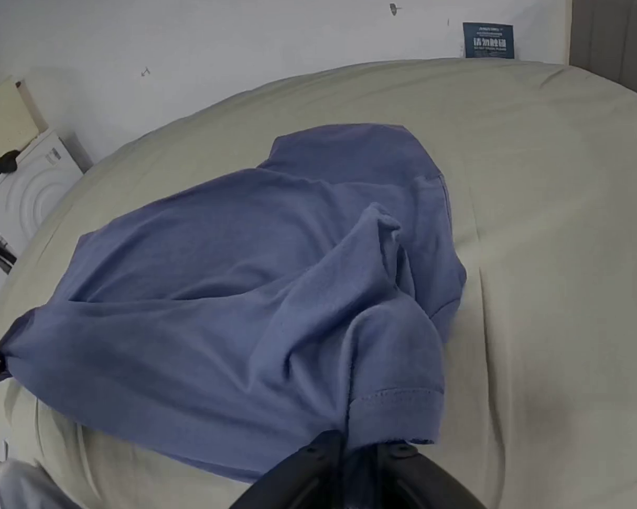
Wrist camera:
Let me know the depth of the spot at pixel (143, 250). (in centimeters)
28.0 cm

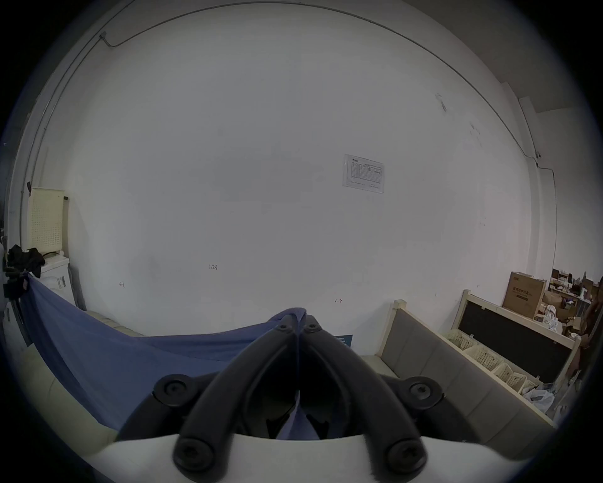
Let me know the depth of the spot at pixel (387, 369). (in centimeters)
69.1 cm

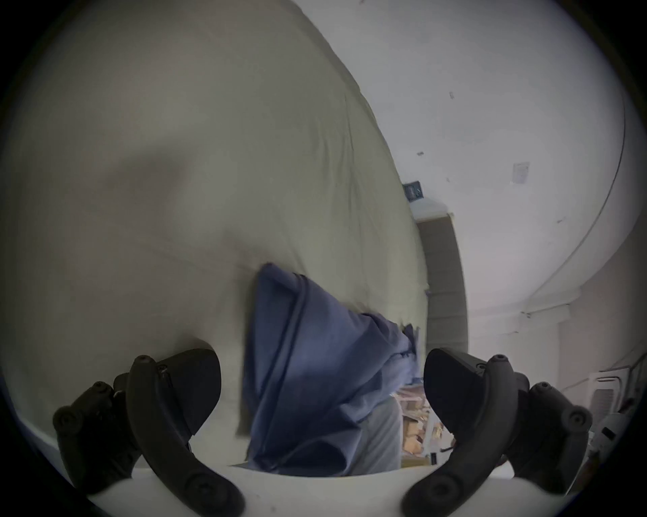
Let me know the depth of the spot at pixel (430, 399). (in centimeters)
6.4 cm

